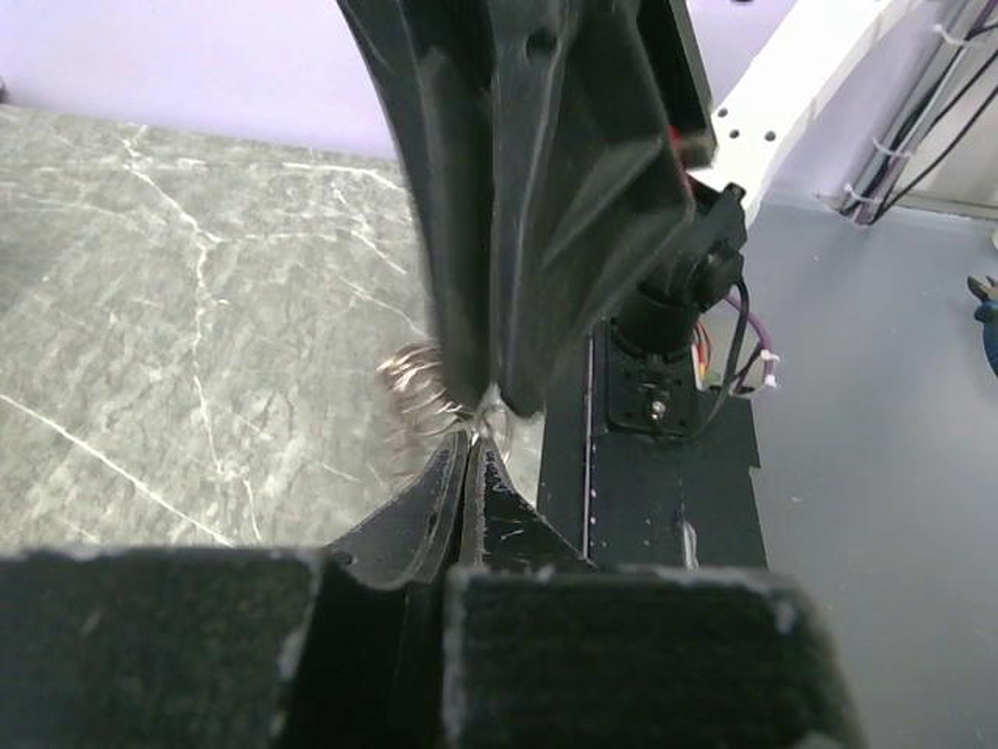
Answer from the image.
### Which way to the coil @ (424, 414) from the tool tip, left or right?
left

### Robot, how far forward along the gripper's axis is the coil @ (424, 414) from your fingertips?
about 180 mm

